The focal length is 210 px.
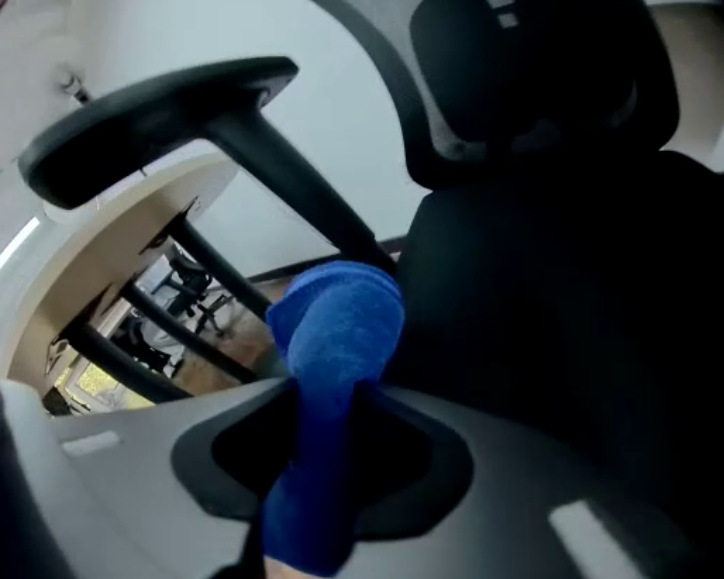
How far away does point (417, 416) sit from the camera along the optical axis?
66 millimetres

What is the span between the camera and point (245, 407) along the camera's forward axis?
0.062 metres

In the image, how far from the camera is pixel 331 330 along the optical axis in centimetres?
9.8

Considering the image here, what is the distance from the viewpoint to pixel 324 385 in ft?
0.294

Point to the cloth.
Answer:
(340, 326)

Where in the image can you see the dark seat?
(555, 326)

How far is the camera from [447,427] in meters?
0.060

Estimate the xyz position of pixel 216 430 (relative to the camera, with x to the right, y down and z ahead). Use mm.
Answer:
(-40, 42, 47)

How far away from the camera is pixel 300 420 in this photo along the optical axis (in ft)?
0.286

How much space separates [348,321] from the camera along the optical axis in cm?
10.1

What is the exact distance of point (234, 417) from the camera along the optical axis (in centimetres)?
5.5

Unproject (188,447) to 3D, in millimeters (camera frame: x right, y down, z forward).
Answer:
(-43, 42, 37)

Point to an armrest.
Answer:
(162, 123)
